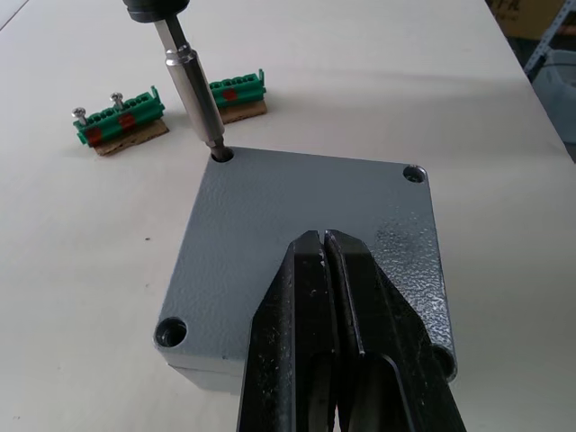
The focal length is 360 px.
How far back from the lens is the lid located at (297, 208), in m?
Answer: ~0.111 m.
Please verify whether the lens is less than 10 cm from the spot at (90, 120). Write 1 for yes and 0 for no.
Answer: 0
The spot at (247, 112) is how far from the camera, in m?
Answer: ~0.218 m.
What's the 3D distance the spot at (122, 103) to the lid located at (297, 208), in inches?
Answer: ~5.6 in.
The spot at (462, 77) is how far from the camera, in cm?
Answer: ~25.5 cm.
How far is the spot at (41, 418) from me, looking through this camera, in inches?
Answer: ~5.0 in.
